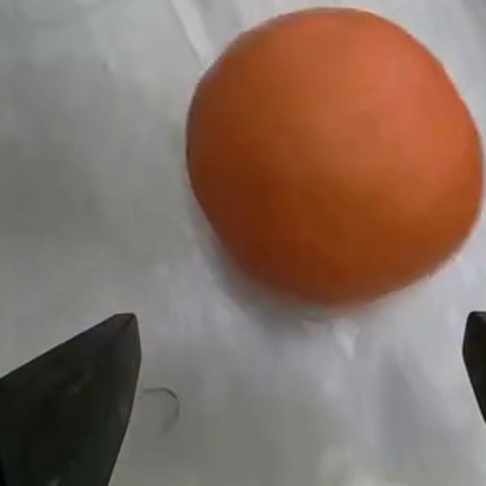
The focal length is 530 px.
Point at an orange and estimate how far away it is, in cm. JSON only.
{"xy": [335, 145], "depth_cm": 11.9}
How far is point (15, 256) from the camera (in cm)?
18.0
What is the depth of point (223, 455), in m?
0.167
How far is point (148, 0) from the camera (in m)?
0.200
